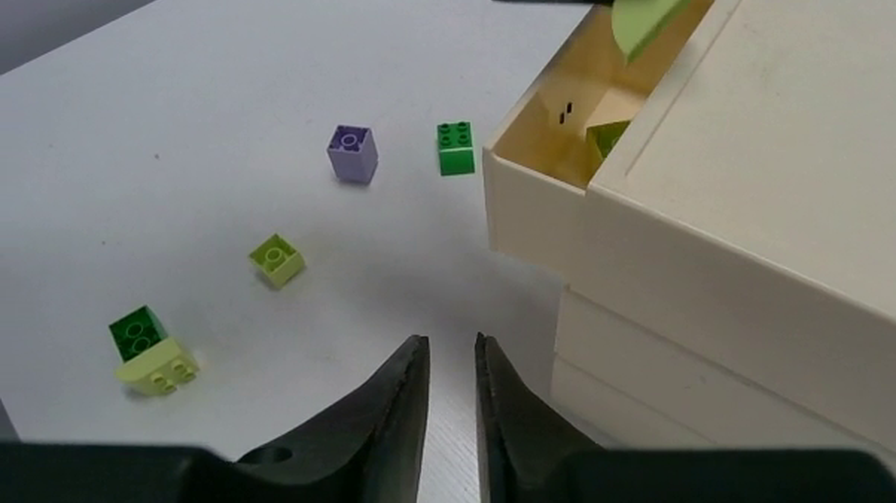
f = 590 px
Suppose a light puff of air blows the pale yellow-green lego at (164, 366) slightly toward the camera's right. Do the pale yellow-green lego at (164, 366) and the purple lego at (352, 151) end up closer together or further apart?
Closer together.
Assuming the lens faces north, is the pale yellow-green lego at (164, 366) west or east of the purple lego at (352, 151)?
West.
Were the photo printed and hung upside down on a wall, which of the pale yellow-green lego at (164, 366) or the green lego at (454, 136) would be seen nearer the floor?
The green lego.
